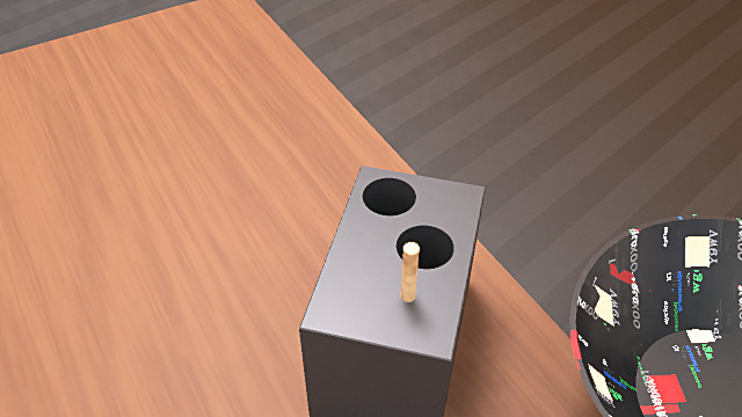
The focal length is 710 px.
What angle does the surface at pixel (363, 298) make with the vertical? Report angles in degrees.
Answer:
Around 90 degrees.
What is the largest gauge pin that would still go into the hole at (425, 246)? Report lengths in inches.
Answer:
Around 1 inch.
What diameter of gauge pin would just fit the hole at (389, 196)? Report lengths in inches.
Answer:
Around 1 inch.
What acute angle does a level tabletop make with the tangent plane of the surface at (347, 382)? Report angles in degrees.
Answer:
Around 90 degrees.
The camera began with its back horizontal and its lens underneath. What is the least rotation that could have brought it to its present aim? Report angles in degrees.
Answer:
Around 44 degrees.
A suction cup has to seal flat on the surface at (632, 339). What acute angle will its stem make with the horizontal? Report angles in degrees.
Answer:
Around 44 degrees.
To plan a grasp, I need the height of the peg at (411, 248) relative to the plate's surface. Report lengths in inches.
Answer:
Around 1 inch.
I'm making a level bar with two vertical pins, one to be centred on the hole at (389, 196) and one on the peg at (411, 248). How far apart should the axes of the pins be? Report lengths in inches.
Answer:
Around 2 inches.
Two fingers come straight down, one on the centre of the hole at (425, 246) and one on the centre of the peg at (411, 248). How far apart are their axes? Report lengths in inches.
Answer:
Around 1 inch.
